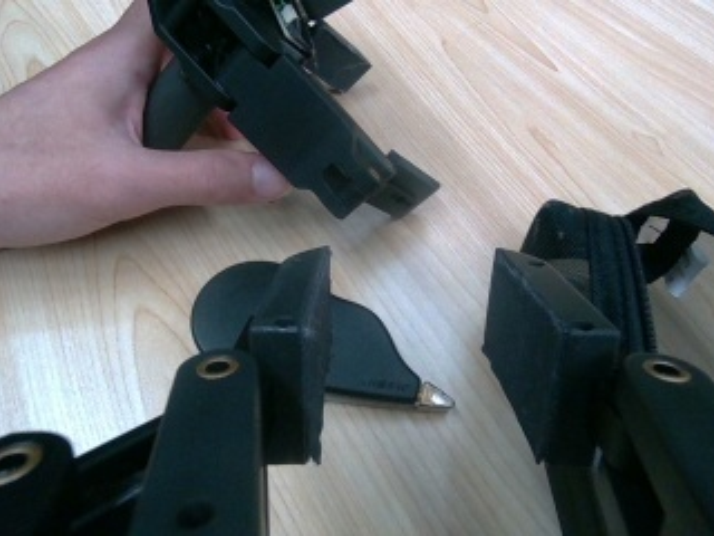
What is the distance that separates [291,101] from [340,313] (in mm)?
79

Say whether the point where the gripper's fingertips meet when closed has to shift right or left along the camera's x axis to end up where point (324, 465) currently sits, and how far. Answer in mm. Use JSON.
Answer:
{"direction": "left", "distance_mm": 21}

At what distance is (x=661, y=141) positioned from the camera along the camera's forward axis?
27.7 cm

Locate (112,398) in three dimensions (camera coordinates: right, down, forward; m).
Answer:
(-0.089, 0.048, 0.177)

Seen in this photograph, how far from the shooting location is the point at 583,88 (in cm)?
29.8

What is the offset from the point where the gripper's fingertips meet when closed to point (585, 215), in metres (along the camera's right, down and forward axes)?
(0.065, -0.026, 0.045)

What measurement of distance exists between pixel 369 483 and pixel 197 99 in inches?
6.08

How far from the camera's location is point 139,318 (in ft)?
0.640

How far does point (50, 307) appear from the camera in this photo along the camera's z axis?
19.5 centimetres

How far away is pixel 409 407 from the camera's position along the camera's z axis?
18.0cm

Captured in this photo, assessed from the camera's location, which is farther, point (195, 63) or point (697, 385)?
point (195, 63)

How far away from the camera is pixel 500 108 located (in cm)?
28.2

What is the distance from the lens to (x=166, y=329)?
0.193 m

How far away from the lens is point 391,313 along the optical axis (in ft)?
0.670

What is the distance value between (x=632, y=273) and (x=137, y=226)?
19.7 centimetres

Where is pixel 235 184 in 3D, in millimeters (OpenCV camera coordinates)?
(-46, -32, 184)

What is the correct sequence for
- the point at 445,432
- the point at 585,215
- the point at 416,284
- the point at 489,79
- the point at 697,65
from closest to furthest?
the point at 585,215 < the point at 445,432 < the point at 416,284 < the point at 489,79 < the point at 697,65

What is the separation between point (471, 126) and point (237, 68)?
0.506 ft

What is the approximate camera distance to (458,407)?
0.606ft

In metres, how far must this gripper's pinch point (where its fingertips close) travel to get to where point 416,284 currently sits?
0.102

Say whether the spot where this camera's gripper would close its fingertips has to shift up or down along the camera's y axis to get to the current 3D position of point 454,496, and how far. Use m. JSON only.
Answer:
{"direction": "down", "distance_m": 0.071}

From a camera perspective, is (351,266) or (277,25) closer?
(277,25)

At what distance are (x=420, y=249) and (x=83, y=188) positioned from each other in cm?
13.7

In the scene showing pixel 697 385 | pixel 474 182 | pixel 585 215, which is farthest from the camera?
pixel 474 182

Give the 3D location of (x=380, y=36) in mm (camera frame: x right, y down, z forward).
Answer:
(15, -149, 312)

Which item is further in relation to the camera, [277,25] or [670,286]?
[670,286]

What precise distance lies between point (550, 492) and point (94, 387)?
17.0cm
